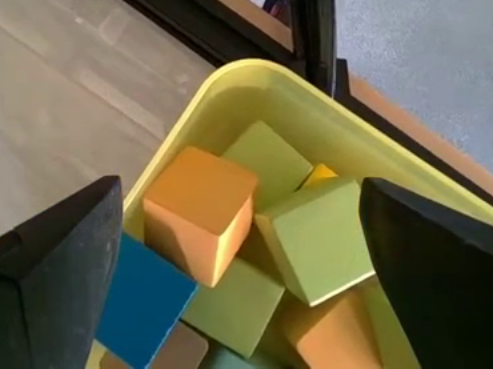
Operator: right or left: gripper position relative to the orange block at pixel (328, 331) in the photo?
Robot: Left.
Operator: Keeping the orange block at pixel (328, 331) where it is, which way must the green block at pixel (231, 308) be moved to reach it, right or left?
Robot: Right.
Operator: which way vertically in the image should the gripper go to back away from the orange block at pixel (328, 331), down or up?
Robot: Up.
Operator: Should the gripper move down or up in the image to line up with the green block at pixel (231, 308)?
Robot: Down.
